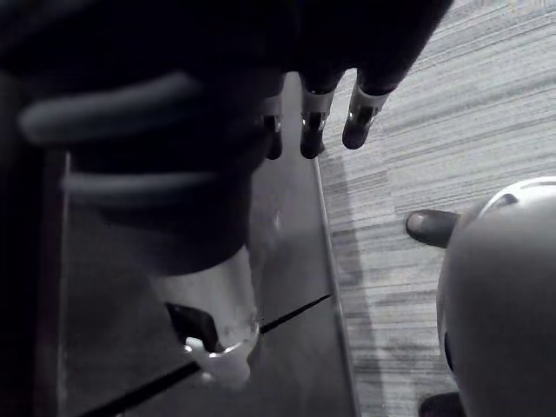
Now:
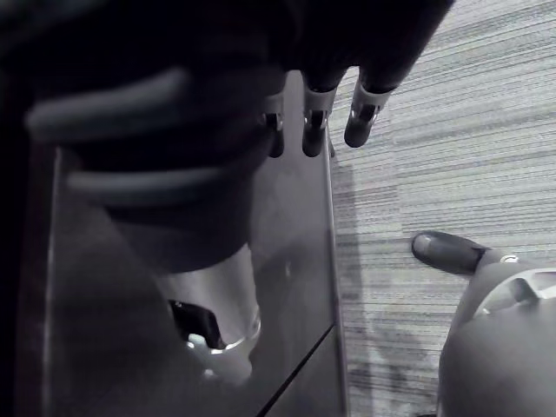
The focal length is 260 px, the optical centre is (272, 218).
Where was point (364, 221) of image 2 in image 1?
[358, 209]
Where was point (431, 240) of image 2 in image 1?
[424, 217]
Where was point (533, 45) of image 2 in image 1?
[500, 27]
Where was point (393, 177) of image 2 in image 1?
[382, 163]
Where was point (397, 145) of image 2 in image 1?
[383, 133]
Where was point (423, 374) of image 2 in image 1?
[430, 353]
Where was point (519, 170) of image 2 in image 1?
[500, 144]
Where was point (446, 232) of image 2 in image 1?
[437, 209]
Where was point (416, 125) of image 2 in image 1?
[398, 113]
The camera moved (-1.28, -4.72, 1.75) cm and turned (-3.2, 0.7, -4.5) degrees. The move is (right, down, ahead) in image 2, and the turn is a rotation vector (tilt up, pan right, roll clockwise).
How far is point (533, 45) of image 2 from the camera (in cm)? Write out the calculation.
Match in image 1: (500, 27)
Lens distortion: too large to triangulate
Depth by eye ≈ 48.3 cm
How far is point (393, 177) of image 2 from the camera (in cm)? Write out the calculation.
Match in image 1: (382, 163)
Lens distortion: small
Corrected for the turn = (382, 163) rotated by (3.2, -0.7, 4.5) degrees = (384, 157)
Parallax in y = 157 - 177 = -20 px
Pixels from centre = 157 - 218 = -61 px
Depth = (focal length × move down - pixels from centre × move ahead) / parallax = (260 × (-4.72) - (-61) × 1.75) / (-20) = (-1227.2 - (-106.75)) / (-20) = -1120.45 / (-20) = 56.0 cm
